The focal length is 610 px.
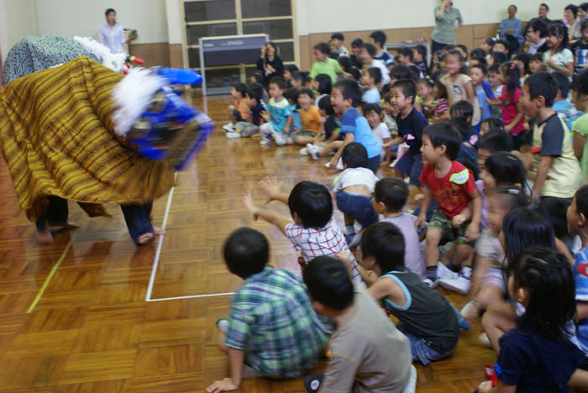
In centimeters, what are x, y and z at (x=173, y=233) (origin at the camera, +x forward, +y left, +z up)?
(391, 78, -24)

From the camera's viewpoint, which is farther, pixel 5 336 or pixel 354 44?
pixel 354 44

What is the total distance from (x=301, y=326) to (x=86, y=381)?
2.88 feet

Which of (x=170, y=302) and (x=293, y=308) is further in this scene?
(x=170, y=302)

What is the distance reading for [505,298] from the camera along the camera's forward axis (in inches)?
89.7

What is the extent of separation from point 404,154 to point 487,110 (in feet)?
4.83

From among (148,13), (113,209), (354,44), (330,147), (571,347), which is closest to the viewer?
(571,347)

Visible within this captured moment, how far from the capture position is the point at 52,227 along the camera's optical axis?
4.14m

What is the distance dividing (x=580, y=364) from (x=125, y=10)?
38.7 feet

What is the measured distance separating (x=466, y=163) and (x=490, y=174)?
56cm

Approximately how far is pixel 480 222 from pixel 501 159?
359 mm

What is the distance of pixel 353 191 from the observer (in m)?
3.57

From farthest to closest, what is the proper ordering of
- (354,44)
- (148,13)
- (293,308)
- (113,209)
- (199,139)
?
(148,13), (354,44), (113,209), (199,139), (293,308)

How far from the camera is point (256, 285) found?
2.17 metres

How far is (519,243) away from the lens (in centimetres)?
215

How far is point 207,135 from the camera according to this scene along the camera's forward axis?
3334 mm

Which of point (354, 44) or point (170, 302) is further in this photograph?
point (354, 44)

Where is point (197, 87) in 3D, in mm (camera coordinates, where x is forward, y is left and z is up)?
(11836, 1878, 2123)

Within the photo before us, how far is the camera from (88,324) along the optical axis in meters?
2.80

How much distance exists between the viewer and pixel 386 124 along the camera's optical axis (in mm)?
5941

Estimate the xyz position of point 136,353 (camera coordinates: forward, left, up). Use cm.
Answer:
(253, 66, -66)

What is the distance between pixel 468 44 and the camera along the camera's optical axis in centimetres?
1266

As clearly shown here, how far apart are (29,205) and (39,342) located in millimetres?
1208
